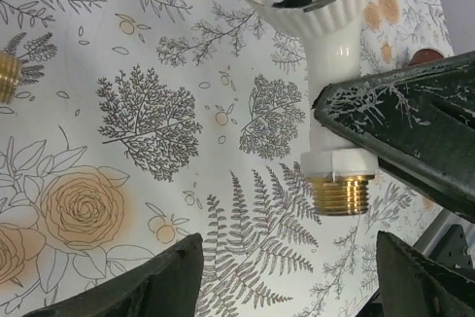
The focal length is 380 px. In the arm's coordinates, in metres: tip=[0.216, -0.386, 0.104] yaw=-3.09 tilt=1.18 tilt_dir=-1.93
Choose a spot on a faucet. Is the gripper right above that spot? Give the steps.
Faucet: pixel (313, 0)
Going straight down, the gripper lands at: (175, 247)
Gap right in the image ~ -0.045 m, ignoring height (the point only appears right of the landing spot because of the viewpoint)
Gap up in the image ~ 0.054 m
Image right, in the arm's axes = (cos(yaw), sin(yaw)) = (cos(-3.09), sin(-3.09)) = (-0.999, -0.052)
Image up, in the arm's axes = (-sin(yaw), cos(yaw)) = (0.052, -0.999)
Move = gap right * image right + gap up * image up = -0.045 * (-0.999, -0.052) + 0.054 * (0.052, -0.999) = (0.048, -0.052) m
Goal = tip + move = (0.216, -0.386) + (0.048, -0.052) = (0.264, -0.438) m
Distance to move = sqrt(0.048**2 + (-0.052)**2) = 0.071 m
Lined up (within 0.02 m)? 0.071 >= 0.02, so no
